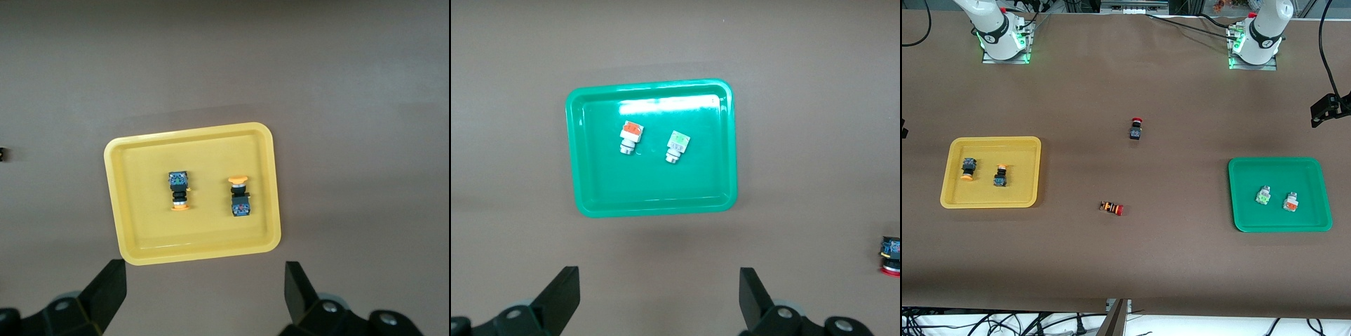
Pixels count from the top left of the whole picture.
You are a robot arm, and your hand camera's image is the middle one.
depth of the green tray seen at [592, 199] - 581 mm.
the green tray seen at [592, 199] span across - 329 mm.
